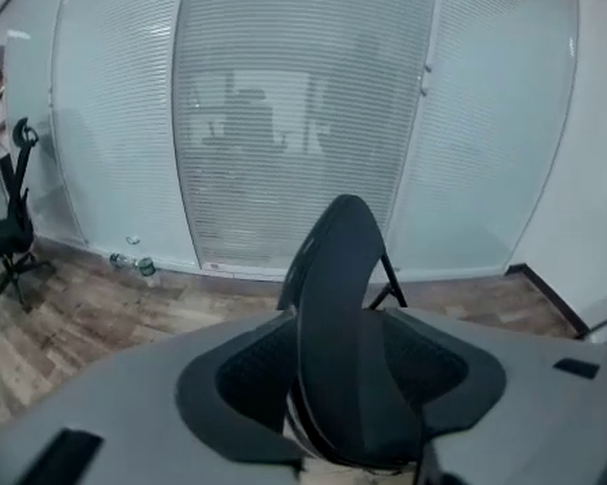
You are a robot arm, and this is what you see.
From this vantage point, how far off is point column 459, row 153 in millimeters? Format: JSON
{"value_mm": 778}
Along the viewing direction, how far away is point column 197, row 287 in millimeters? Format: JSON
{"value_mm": 1219}
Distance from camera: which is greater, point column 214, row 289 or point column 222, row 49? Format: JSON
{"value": "point column 214, row 289"}
